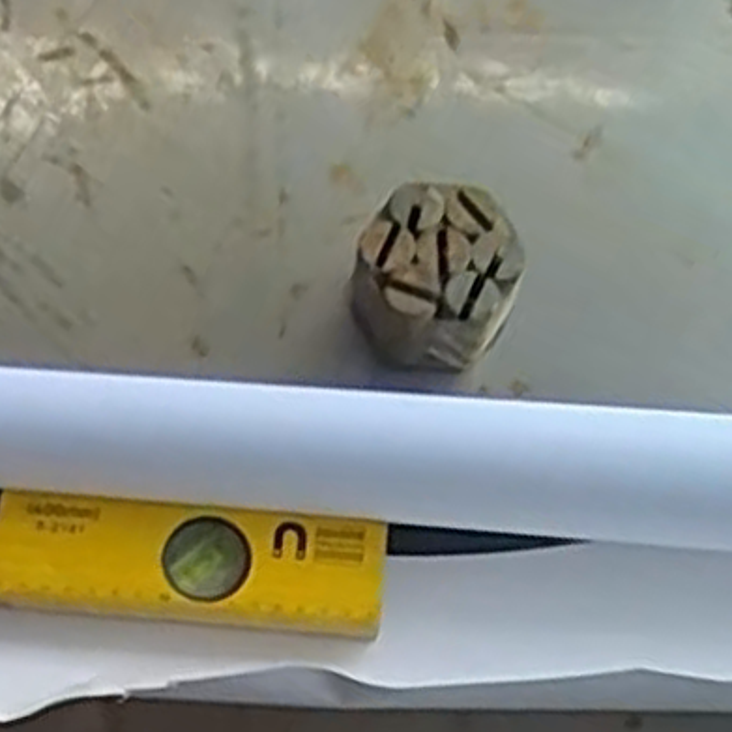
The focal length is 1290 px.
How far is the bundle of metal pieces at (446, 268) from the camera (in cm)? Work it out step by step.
Edges: (436, 182), (436, 377)
Actual size ≈ 9.0 cm
Apparent size = 377 - 182 = 195 px
Depth = focal length · actual size / apparent size = 1290 · 9.0 / 195 = 59.5 cm
